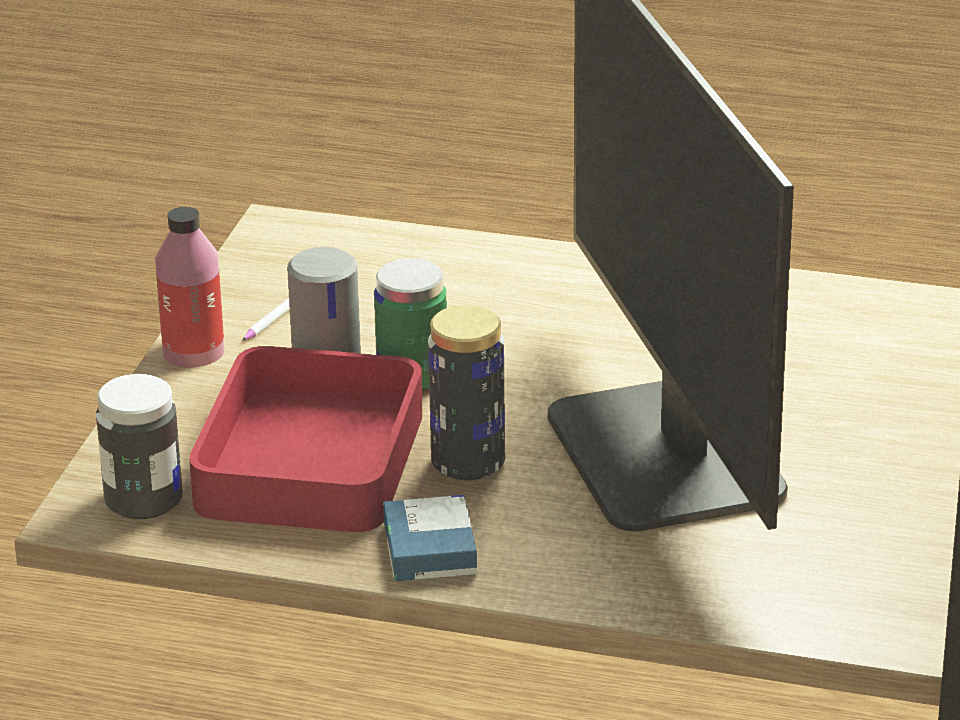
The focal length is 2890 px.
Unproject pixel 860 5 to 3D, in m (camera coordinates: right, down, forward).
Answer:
(0.678, -0.631, 5.152)

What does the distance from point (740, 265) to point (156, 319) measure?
2018mm

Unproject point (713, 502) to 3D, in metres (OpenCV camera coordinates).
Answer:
(0.207, 0.126, 2.568)

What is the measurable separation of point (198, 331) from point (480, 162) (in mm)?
1925

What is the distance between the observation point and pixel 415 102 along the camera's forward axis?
4.845 meters

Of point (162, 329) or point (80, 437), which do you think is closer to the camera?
point (162, 329)

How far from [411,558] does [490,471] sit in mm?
169

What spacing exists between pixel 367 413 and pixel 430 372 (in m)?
0.151

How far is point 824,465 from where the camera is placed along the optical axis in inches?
103.71

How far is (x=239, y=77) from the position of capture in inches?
194.31

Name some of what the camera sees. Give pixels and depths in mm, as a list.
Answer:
- bin (307, 438): 2678 mm
- jar (407, 309): 2698 mm

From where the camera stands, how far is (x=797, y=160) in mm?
4649

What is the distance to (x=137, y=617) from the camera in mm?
3624

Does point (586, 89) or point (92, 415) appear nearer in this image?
point (586, 89)

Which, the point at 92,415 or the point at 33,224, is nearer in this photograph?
the point at 92,415

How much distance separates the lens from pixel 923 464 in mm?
2634

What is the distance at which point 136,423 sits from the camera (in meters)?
2.519

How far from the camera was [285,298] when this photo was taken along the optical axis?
2.904 meters
